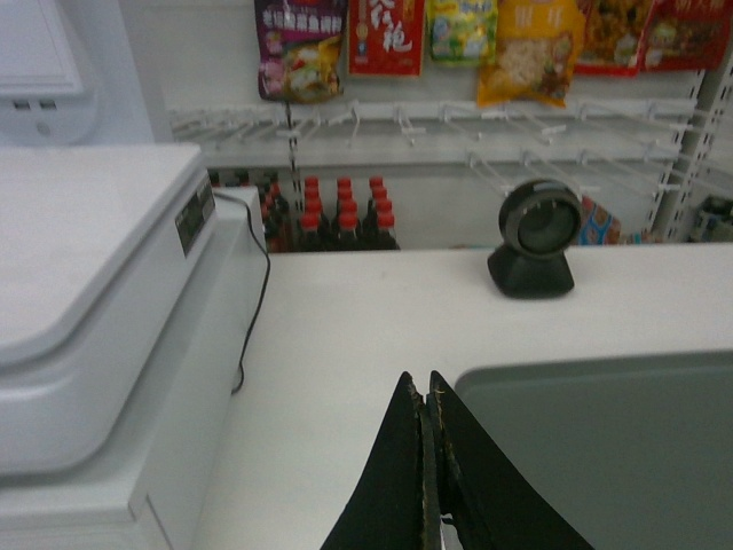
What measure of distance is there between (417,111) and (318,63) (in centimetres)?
22.4

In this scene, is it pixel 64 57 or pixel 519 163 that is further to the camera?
pixel 519 163

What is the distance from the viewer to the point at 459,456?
0.245ft

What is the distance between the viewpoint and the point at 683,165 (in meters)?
1.092

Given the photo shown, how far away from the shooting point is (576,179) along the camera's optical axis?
108.4 centimetres

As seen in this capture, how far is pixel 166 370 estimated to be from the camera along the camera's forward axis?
0.288 m

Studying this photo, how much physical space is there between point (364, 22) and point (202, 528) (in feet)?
2.815

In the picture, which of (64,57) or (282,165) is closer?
(64,57)

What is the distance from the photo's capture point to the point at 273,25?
2.785 feet

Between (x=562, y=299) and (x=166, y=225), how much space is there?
0.438 m

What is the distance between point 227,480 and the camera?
346 millimetres

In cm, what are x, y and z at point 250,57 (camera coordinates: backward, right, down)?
(-90.6, -25.2, -44.1)

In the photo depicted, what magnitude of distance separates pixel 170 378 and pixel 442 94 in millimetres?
855

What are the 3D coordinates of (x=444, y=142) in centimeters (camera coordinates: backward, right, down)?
(-101.1, 14.3, -30.6)

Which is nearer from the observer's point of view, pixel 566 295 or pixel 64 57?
pixel 64 57

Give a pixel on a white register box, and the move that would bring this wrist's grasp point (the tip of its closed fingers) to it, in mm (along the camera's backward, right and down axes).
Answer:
[104,311], offset (-130, -146, -9)

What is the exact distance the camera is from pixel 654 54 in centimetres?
92.6

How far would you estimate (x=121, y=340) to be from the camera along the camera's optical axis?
0.243m
